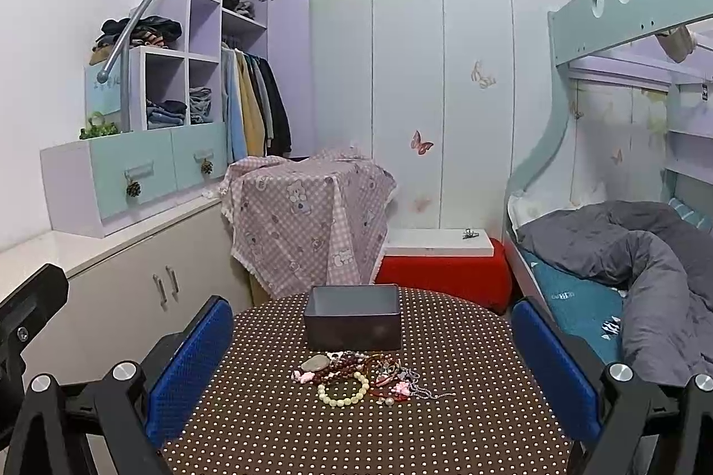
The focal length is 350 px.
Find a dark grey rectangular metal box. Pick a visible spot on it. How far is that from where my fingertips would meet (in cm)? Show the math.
Where the fingertips would meet: pixel (373, 298), depth: about 12.9 cm
Dark grey rectangular metal box: pixel (353, 324), depth: about 47.5 cm
Ahead = object depth - fingertip depth = 47.5 - 12.9 = 34.6 cm
Right of the fingertips: about -2.6 cm
Down from the fingertips: about 13.8 cm
Distance = sqrt(ahead^2 + right^2 + down^2) = sqrt(34.6^2 + (-2.6)^2 + 13.8^2) = 37.3 cm
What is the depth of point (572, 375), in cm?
6.7
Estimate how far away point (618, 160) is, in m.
1.68
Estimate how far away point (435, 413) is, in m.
0.36
